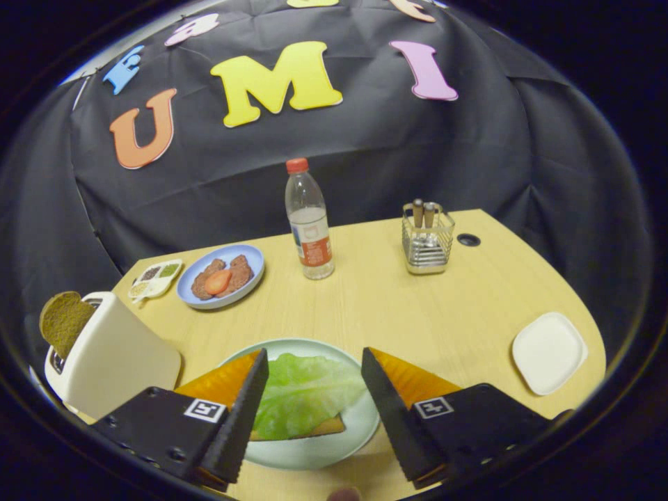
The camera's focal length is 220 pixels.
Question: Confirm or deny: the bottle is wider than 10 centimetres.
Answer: no

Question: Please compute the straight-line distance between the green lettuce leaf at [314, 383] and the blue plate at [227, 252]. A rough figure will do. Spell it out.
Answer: forty-four centimetres

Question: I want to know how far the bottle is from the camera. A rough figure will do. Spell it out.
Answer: thirty-four centimetres

